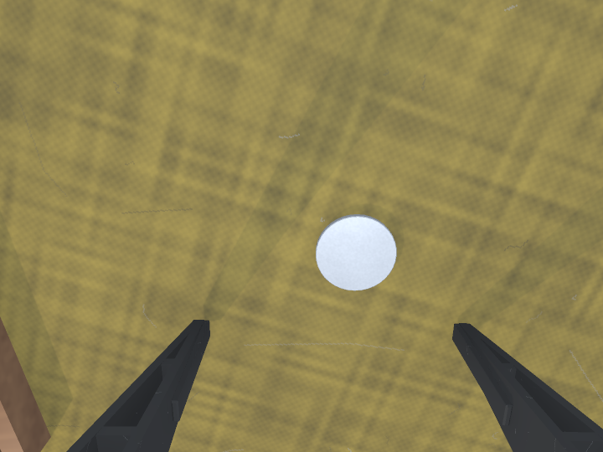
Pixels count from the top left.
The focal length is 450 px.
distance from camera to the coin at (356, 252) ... 127mm
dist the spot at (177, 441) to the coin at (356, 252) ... 91mm
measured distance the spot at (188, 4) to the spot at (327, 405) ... 123mm
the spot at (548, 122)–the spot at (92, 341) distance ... 145mm
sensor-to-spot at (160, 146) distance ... 121mm
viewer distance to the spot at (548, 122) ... 117mm
